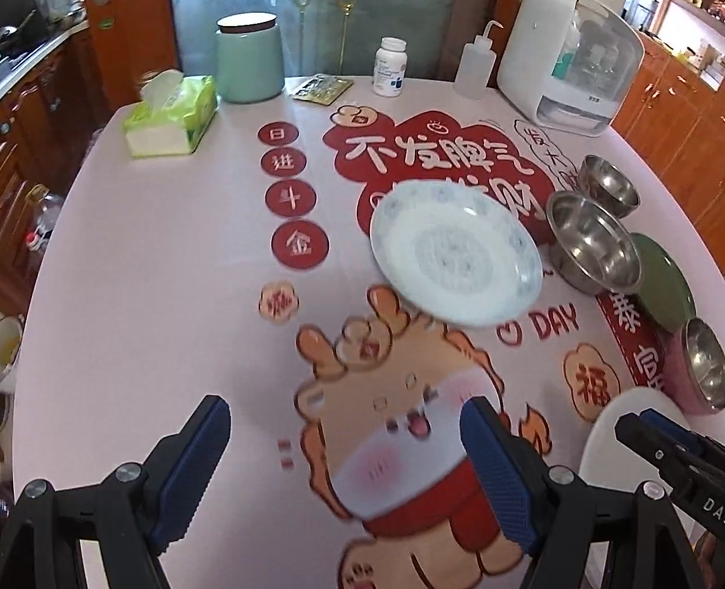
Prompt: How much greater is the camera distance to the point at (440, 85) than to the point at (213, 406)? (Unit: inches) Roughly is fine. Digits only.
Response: 20

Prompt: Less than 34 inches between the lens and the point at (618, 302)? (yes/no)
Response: yes

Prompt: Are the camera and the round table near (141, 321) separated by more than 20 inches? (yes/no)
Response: no

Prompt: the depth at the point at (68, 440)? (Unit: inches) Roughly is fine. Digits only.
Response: 8

